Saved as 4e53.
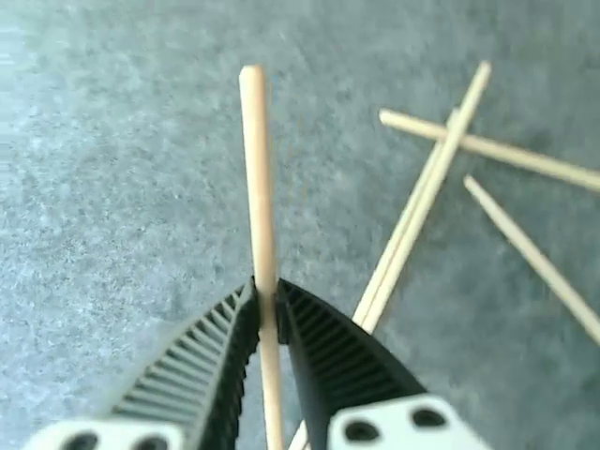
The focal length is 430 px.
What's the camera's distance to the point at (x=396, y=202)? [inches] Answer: About 7.2in.
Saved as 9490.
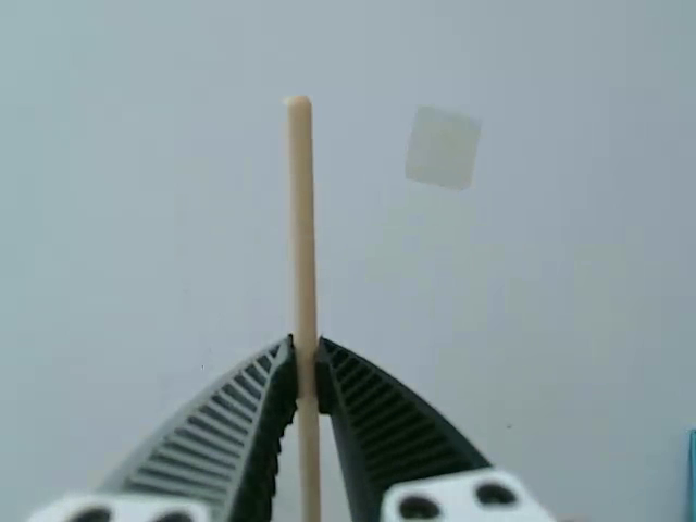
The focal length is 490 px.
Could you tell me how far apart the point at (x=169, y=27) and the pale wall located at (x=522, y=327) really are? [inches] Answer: About 12.5in.
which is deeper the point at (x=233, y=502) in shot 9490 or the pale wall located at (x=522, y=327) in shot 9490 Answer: The pale wall located at (x=522, y=327) in shot 9490.
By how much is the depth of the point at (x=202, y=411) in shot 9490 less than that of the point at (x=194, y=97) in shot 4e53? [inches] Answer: 3.9in.
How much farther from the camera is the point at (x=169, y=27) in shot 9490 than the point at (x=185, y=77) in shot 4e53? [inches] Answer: 3.4in.
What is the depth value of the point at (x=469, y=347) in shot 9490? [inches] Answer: About 14.8in.
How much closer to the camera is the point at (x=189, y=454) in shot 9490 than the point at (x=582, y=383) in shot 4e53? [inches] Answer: 3.8in.
